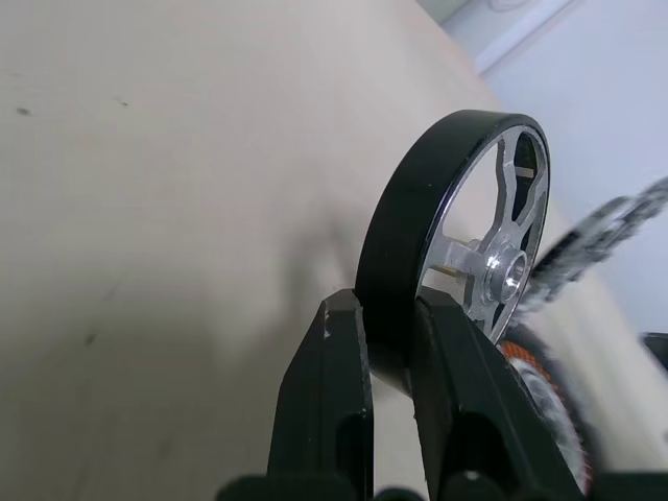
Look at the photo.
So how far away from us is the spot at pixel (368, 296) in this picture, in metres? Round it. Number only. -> 0.09
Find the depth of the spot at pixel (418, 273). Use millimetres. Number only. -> 86
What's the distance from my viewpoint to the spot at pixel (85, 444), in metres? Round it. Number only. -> 0.08
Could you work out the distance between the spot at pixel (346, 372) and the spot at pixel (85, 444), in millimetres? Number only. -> 56
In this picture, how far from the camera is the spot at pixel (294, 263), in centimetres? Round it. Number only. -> 14
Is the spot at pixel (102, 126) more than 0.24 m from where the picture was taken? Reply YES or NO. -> NO.
